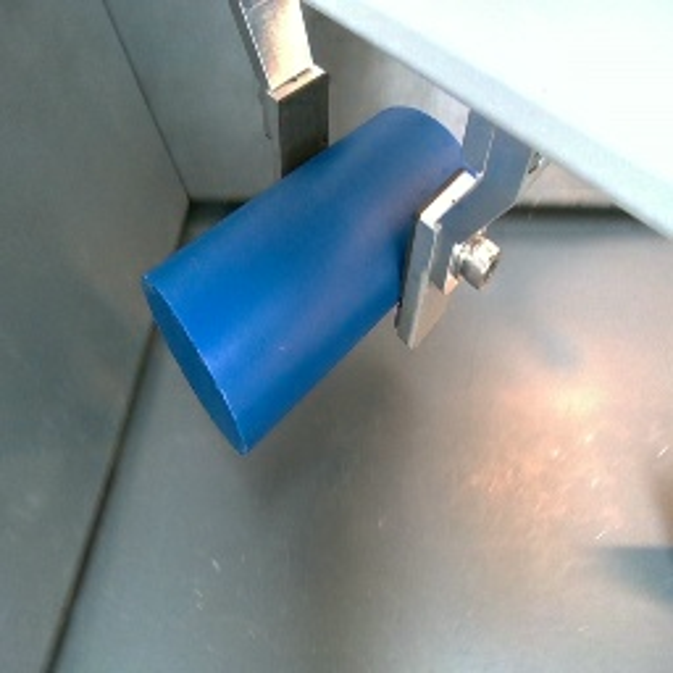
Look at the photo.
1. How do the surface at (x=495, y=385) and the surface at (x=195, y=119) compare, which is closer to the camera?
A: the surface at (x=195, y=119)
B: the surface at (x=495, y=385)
B
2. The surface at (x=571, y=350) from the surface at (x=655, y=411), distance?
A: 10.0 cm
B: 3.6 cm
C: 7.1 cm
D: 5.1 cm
B
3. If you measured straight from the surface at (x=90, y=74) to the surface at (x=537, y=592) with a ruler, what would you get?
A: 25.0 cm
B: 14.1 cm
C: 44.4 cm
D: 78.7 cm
A
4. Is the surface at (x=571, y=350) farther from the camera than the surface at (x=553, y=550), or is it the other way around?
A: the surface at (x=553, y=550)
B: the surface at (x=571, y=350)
B
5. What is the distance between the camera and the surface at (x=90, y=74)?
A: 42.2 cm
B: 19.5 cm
B
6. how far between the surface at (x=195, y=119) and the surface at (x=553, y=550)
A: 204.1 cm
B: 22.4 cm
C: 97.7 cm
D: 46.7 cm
B
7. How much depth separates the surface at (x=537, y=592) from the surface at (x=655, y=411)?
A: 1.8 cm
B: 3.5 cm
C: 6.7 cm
B
